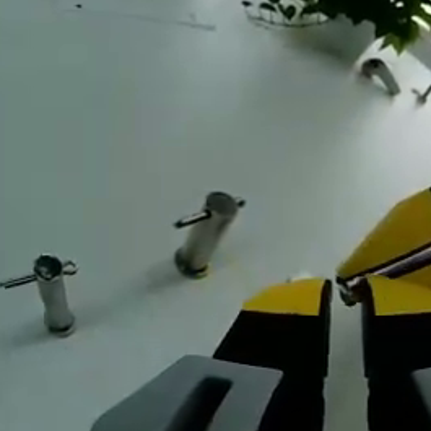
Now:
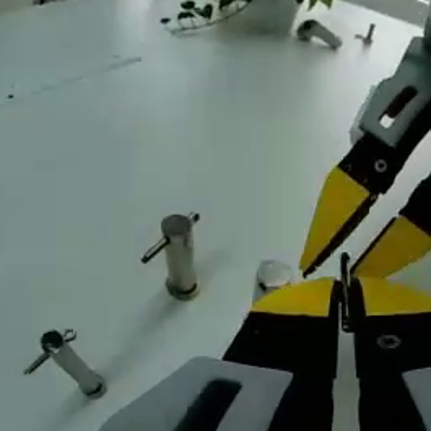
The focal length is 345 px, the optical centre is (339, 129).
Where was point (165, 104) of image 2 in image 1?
[224, 83]
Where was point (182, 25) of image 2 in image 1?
[261, 15]
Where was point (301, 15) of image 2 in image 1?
[371, 51]
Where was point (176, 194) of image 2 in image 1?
[212, 172]
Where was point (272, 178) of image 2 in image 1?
[306, 193]
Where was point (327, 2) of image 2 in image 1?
[398, 49]
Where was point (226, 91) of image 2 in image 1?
[284, 95]
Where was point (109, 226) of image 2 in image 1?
[136, 176]
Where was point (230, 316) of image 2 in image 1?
[228, 309]
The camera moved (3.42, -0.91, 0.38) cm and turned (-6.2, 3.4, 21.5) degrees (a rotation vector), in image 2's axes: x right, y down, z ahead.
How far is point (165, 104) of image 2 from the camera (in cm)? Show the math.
Match in image 1: (224, 83)
Lens distortion: too large to triangulate
Depth by eye ≈ 41.2 cm
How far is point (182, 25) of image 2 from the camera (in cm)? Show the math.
Match in image 1: (261, 15)
Lens distortion: too large to triangulate
Depth by eye ≈ 74.5 cm
